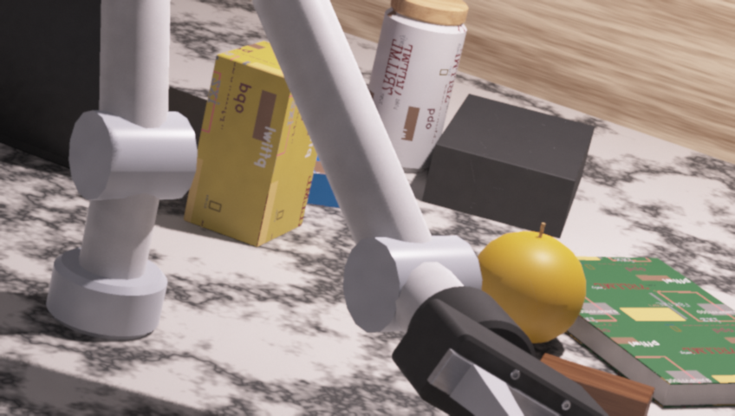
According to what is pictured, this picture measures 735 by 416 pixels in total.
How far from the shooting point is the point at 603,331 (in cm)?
138.7

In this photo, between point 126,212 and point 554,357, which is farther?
point 554,357

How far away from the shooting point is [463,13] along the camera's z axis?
5.473 feet

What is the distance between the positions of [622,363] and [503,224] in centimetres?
27.7

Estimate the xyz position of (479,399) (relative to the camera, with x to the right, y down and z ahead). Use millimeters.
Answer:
(53, 90, 962)

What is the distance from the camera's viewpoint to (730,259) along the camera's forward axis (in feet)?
5.46

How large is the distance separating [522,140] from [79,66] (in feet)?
1.28

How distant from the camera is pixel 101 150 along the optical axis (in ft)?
3.96

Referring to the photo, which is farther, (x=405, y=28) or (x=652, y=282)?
(x=405, y=28)

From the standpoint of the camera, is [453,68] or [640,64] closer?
[453,68]

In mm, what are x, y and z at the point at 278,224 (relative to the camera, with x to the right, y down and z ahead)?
(-64, 12, 1471)

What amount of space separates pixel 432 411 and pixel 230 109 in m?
0.30

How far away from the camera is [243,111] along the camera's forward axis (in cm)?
143.0

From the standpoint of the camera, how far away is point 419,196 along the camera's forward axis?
64.79 inches

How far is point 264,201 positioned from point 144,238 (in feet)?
0.69

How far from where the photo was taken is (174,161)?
1221mm

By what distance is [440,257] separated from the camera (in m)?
1.14
